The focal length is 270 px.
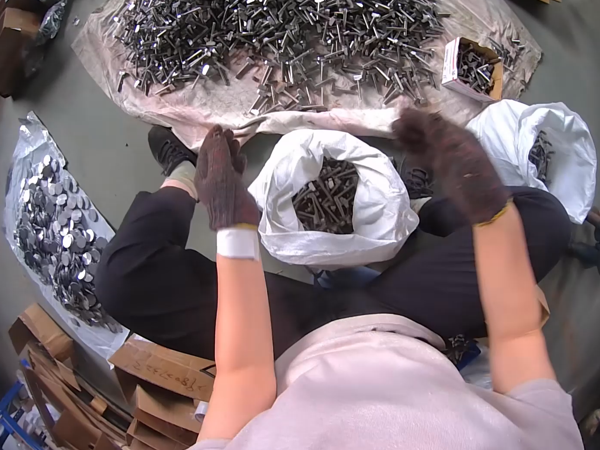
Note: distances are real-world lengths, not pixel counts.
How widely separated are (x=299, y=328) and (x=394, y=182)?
0.830 feet

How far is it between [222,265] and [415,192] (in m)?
0.424

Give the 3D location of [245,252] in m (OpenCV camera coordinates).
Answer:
(-0.063, 0.032, 0.304)

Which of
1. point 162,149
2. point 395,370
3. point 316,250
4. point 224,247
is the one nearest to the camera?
point 395,370

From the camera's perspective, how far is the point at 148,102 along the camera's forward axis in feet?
1.882

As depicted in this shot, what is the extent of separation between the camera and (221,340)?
0.296 meters

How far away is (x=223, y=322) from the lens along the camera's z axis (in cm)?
29.8

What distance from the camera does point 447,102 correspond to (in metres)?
0.559

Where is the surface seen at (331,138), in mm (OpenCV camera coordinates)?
(49, -134, 395)

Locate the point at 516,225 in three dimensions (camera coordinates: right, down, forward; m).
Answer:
(0.218, 0.002, 0.202)

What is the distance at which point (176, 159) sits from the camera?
1.705 ft

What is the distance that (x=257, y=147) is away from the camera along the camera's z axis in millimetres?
616

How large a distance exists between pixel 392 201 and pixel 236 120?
414mm

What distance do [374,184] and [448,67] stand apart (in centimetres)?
43.1

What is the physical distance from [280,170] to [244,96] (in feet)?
0.948

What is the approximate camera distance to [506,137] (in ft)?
1.302

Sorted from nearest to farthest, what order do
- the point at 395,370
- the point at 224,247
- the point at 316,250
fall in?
the point at 395,370
the point at 224,247
the point at 316,250

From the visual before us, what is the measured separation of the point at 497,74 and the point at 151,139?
3.002 feet

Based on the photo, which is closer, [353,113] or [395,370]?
[395,370]

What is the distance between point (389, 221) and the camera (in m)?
0.396

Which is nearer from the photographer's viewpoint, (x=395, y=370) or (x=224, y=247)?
(x=395, y=370)

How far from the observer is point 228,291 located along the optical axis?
0.299m
